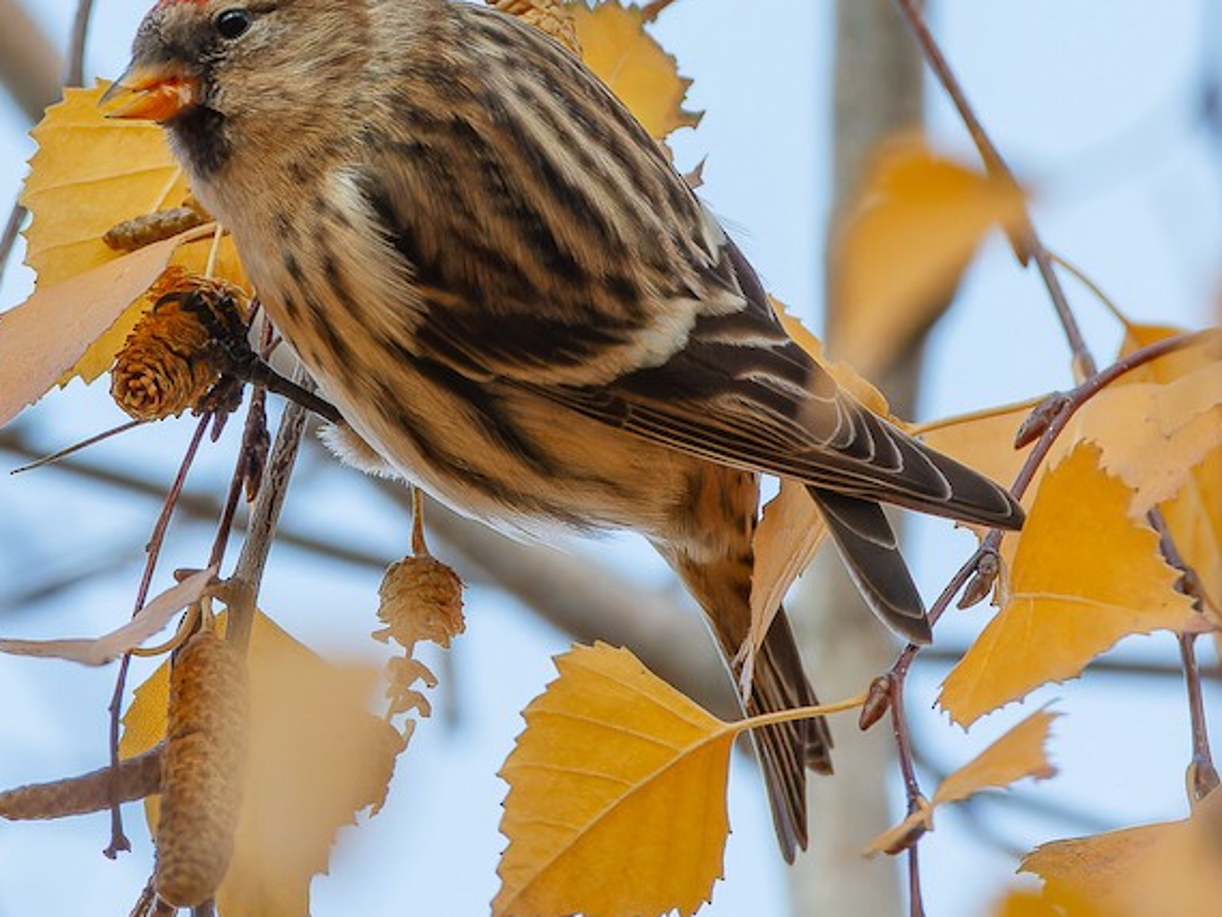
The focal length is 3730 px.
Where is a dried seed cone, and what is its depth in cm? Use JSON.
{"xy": [202, 769], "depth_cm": 33.4}
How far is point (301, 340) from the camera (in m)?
0.45
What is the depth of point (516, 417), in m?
0.46
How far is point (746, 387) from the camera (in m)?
0.44
